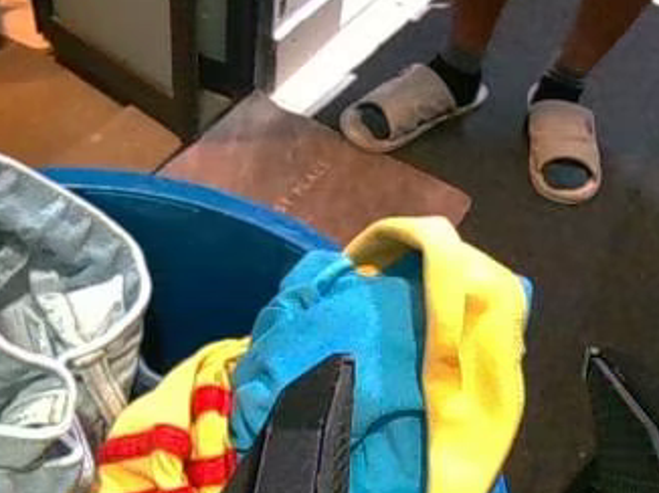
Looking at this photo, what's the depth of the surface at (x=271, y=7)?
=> 120.6 cm
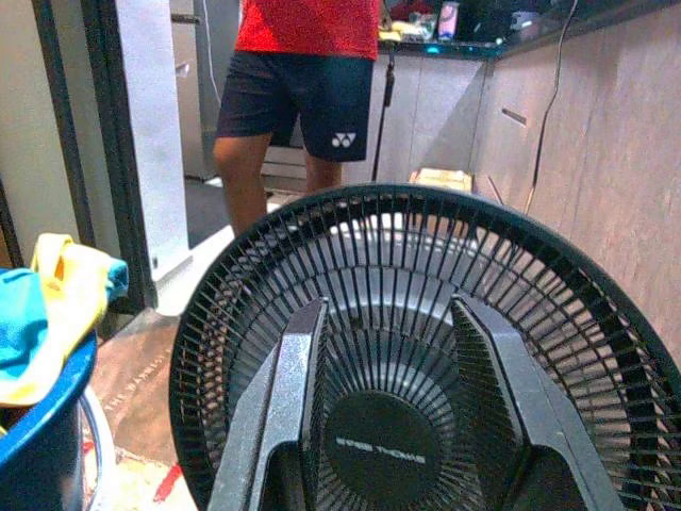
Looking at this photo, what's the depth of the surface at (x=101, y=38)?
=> 99.2 cm
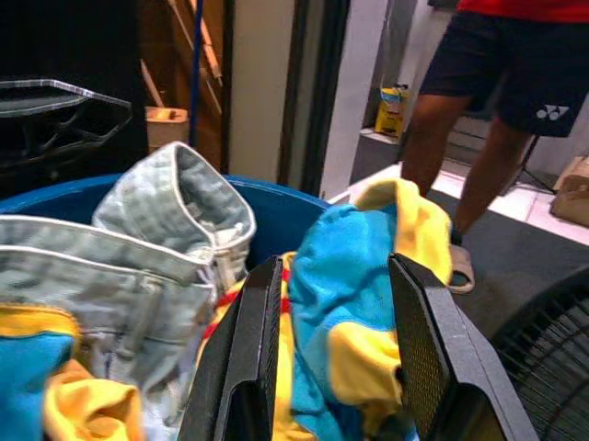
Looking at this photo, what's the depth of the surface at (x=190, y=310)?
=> 26.5 cm
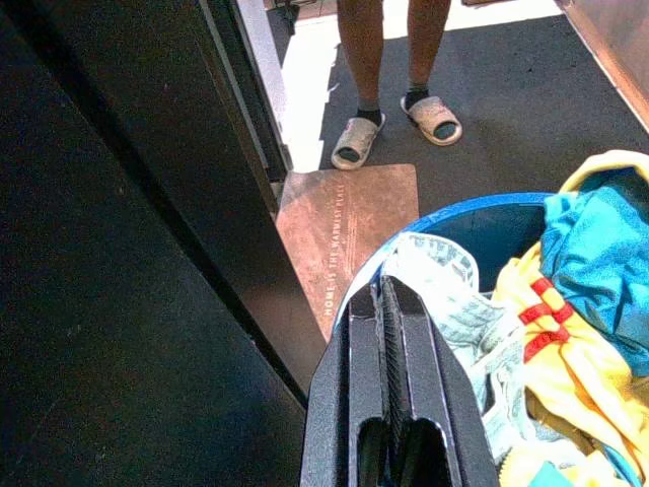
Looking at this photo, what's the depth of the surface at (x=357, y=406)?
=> 7.1 cm
